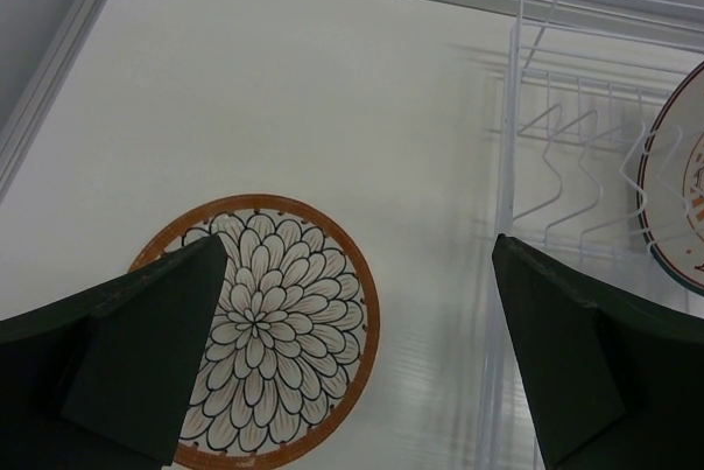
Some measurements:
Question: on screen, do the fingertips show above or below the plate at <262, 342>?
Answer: above

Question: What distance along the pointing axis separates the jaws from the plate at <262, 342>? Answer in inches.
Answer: approximately 2.4 in

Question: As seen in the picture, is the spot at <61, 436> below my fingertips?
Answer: yes

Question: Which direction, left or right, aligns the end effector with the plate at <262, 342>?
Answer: left

